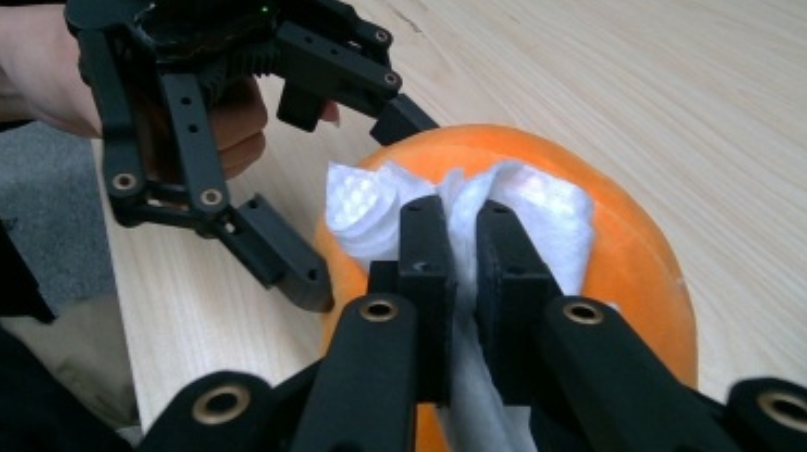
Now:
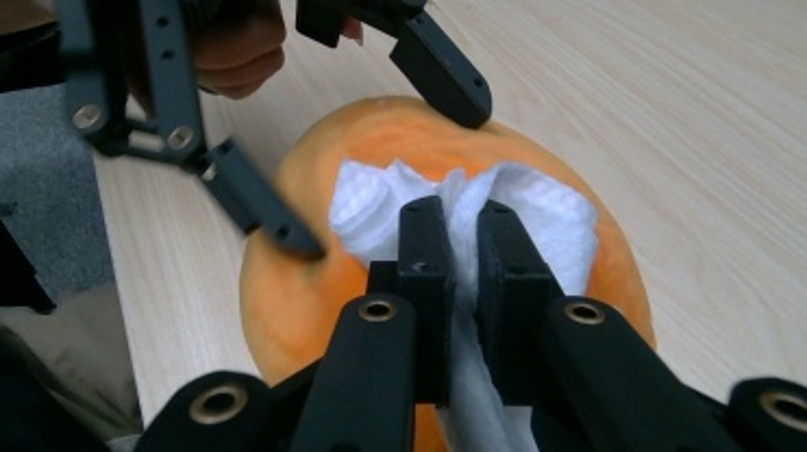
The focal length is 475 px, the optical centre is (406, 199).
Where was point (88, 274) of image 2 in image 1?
[86, 289]
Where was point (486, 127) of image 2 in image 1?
moved
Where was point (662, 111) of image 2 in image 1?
[630, 134]
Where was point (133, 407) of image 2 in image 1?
[132, 410]
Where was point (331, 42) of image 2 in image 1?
moved
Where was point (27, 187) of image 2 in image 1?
[28, 203]
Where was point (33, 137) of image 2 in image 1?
[35, 154]
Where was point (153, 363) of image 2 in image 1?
[151, 368]
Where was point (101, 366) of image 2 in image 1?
[100, 373]
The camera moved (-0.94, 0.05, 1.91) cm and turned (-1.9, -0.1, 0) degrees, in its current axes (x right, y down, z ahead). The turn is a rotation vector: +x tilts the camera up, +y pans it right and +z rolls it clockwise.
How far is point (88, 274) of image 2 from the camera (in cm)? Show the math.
In image 1: (86, 289)
Lens distortion: small
Without the rotation = (86, 289) rotated by (1.9, 0.1, 0) degrees = (89, 273)
Parallax in x = 89 − 88 = 1 px, too small to triangulate
Depth by eye ≈ 101.0 cm
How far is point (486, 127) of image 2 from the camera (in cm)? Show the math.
In image 1: it moved, so can't triangulate
Depth by eye ≈ 16.3 cm
